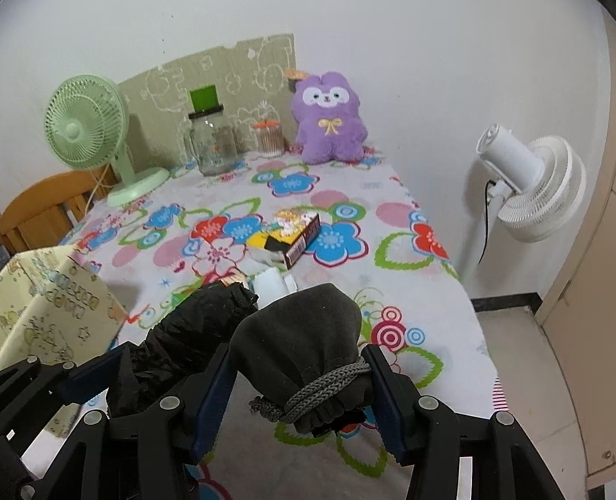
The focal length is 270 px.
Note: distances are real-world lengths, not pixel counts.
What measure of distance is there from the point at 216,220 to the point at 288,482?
13.12 inches

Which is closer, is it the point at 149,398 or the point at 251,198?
the point at 149,398

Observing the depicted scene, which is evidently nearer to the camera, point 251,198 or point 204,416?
point 204,416

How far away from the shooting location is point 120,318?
22.6 centimetres

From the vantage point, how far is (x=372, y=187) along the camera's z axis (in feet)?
1.331

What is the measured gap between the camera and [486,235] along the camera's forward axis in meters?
0.578

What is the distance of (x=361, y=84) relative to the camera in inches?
21.14

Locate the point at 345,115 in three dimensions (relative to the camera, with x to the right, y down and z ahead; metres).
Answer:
(0.072, -0.260, 0.477)

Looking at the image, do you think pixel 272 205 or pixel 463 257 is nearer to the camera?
pixel 272 205

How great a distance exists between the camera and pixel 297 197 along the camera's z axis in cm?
39.6

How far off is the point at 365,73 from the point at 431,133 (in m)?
0.222

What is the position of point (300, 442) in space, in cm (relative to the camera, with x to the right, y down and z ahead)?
(-0.4, 12.0, 14.0)

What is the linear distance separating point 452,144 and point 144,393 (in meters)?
0.766

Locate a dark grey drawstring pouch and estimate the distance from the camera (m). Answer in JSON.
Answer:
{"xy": [300, 339], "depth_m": 0.097}

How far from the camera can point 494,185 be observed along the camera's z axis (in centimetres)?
51.5

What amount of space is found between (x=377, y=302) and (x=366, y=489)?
0.497 ft

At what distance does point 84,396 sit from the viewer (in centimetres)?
8.7

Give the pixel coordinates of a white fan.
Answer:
[527,184]

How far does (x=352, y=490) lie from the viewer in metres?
0.111

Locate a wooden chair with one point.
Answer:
(43, 211)
